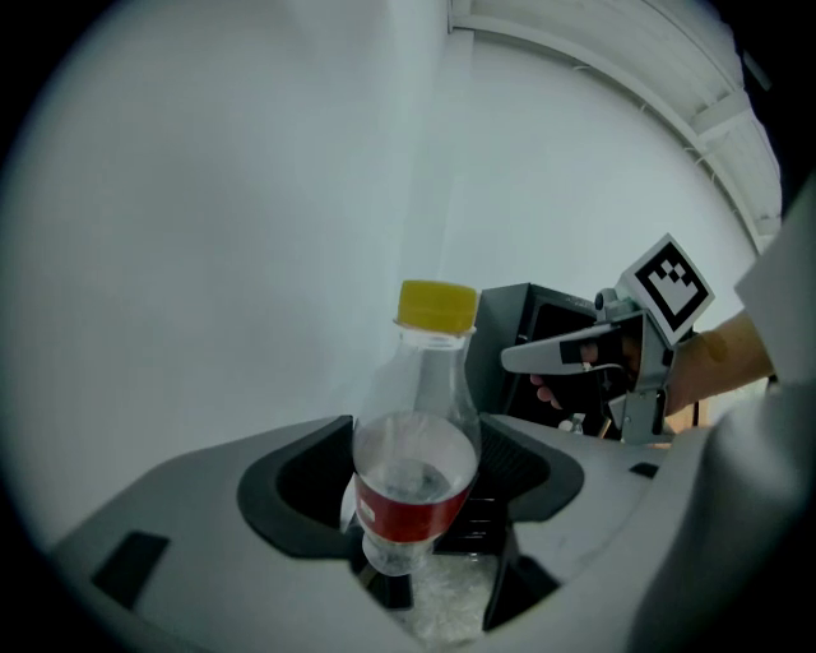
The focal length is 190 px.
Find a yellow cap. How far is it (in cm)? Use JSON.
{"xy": [436, 308], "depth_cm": 6.1}
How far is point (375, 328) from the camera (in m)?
0.583
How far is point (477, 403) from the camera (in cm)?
50.3
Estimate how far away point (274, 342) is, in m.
0.202
